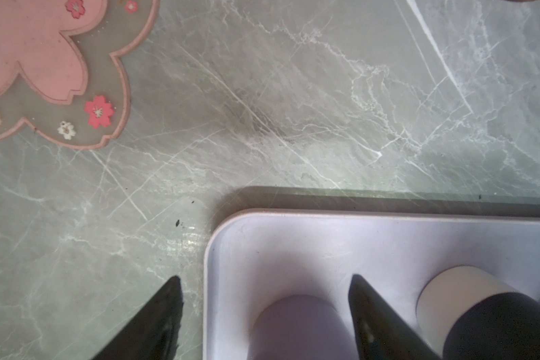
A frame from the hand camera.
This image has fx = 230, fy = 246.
How far to the side of the end effector does the pink flower coaster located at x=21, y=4 lie?
Answer: 13.4 centimeters to the left
What vertical correction in the tool frame aligns the tool tip with the pink flower coaster?
Answer: 10.3 centimeters up
I need the approach-axis distance from the fingertips to the pink flower coaster.
Answer: 9.0 centimeters
